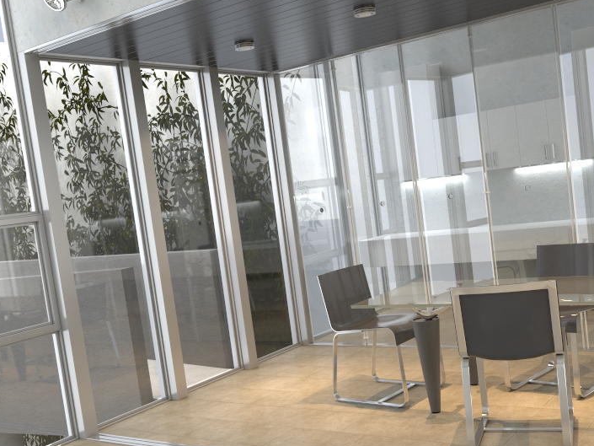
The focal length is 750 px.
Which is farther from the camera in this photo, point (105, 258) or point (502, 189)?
point (502, 189)

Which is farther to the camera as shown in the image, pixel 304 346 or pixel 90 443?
pixel 304 346

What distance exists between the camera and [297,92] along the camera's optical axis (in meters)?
7.18

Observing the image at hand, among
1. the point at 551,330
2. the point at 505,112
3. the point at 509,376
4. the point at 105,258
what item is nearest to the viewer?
the point at 551,330

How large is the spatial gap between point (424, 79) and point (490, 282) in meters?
2.08

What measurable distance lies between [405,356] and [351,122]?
2.15m

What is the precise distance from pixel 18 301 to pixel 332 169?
3.15m

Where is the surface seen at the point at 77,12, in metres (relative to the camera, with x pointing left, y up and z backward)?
(1.37, 1.31, -4.73)

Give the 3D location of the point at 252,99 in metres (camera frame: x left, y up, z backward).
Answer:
(0.42, 1.17, -7.19)

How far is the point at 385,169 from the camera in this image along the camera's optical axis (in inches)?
264

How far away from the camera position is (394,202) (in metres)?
6.70

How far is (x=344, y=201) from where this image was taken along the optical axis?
697 cm

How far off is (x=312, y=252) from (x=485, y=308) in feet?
11.4

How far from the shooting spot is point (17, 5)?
507 centimetres

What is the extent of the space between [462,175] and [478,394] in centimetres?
198

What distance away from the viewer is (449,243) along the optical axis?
253 inches

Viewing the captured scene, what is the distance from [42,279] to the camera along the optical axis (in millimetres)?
5172

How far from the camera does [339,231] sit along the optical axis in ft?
23.1

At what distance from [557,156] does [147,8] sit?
331cm

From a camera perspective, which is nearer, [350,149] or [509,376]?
[509,376]

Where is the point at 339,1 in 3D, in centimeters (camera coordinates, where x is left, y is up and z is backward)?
(-27, 141, -484)

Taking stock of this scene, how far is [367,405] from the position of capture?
5131mm

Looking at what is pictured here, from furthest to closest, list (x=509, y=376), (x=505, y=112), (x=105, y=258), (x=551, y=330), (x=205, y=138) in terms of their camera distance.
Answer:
(x=205, y=138)
(x=505, y=112)
(x=105, y=258)
(x=509, y=376)
(x=551, y=330)
